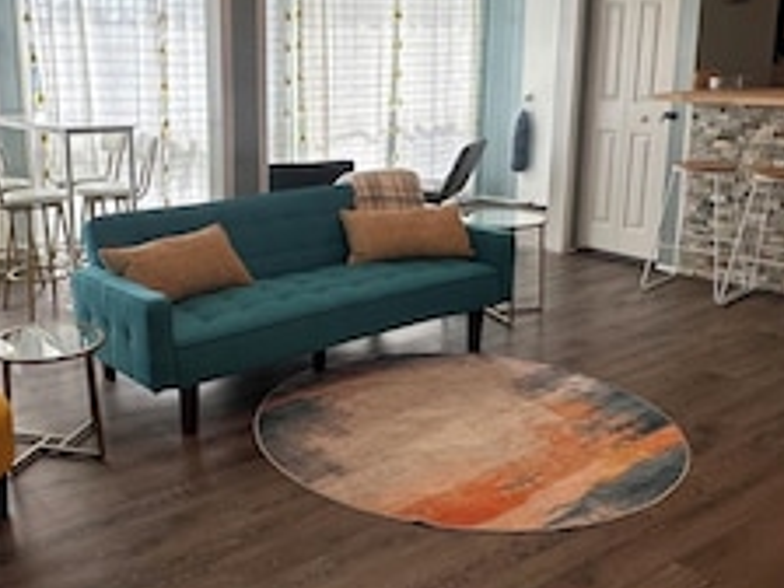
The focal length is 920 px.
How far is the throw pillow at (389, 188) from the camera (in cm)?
475.4
